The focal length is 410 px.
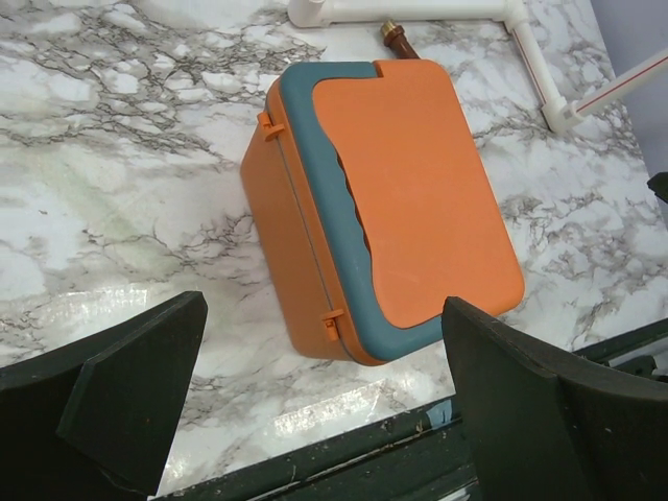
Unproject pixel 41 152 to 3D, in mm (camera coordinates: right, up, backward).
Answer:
(-245, 85, -335)

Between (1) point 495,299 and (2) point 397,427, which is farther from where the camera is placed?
(2) point 397,427

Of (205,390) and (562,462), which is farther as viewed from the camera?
(205,390)

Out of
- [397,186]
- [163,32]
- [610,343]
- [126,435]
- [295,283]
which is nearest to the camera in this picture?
[126,435]

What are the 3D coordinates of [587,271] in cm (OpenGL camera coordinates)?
(36.2, -2.4, -58.6)

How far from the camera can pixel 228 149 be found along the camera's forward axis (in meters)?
0.40

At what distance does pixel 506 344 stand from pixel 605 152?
733 mm

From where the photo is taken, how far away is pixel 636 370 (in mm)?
576

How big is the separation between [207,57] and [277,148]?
19.9cm

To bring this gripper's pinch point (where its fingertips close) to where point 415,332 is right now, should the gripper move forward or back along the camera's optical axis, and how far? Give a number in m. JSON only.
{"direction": "forward", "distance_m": 0.113}

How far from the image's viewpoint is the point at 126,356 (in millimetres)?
95

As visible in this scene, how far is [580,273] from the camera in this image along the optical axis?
579mm

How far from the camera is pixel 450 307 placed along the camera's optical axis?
0.14 meters

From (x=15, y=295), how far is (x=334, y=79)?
0.944ft

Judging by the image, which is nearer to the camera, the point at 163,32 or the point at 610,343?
the point at 163,32

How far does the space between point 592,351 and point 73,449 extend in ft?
2.07

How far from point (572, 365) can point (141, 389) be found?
0.330 feet

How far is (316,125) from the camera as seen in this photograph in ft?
0.88

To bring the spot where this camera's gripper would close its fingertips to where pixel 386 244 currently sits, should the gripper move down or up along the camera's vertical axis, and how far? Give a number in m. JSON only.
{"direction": "up", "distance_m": 0.026}

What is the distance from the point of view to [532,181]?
58.1cm

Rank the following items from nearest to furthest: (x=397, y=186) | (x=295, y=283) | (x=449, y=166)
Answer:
(x=397, y=186) < (x=449, y=166) < (x=295, y=283)

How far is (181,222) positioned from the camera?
369 mm

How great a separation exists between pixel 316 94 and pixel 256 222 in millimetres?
157

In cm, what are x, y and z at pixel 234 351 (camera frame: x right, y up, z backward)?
(-9.1, -8.5, -36.4)

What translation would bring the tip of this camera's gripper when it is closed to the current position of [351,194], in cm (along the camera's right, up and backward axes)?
(1.6, 5.9, -12.0)

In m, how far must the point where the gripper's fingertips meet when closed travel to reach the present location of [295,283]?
0.18

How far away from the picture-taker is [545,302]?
0.54 metres
